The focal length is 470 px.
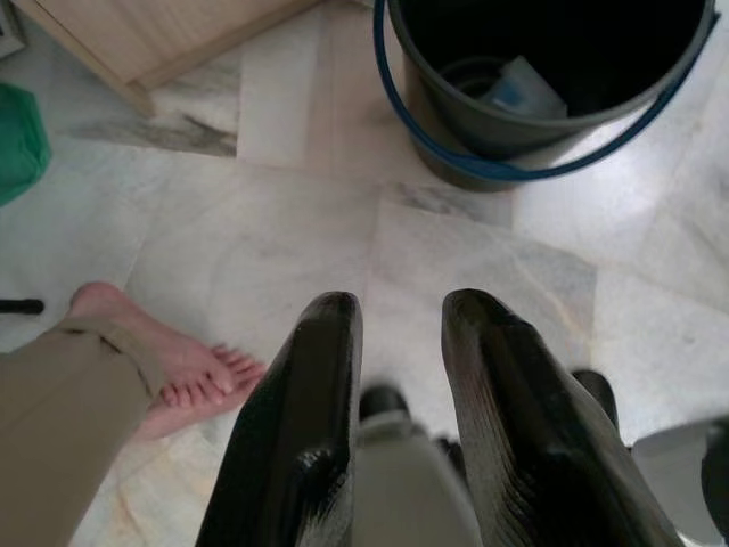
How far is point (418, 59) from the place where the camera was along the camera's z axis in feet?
1.291

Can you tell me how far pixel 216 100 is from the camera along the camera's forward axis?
2.342 feet

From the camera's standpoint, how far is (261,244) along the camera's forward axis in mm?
688

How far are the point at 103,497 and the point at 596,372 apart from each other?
0.713 meters

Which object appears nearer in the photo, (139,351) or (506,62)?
(139,351)

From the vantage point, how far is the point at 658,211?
65.8 centimetres

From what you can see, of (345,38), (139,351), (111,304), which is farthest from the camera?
(345,38)

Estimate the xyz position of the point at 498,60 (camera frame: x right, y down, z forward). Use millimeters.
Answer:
(186, -317, 674)

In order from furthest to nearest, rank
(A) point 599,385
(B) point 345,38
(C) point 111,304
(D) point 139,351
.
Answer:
1. (B) point 345,38
2. (A) point 599,385
3. (C) point 111,304
4. (D) point 139,351

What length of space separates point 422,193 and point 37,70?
65.3cm

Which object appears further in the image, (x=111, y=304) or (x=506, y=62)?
(x=506, y=62)

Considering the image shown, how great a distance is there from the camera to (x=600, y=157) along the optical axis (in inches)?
18.94

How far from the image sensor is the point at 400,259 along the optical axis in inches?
26.51

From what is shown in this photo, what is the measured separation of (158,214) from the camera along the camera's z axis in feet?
2.303

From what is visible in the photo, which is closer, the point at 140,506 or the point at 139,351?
the point at 139,351

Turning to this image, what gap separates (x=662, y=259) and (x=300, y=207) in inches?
20.53

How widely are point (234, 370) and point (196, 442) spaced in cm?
11.9

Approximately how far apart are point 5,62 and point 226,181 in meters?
0.433

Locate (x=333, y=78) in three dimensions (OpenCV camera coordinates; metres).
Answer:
(-0.057, -0.307, 0.709)

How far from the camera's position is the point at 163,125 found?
2.347ft

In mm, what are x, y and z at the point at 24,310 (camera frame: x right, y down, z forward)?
(-504, 47, 672)

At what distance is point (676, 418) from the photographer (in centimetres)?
62.1

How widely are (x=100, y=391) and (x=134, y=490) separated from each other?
13.21 inches
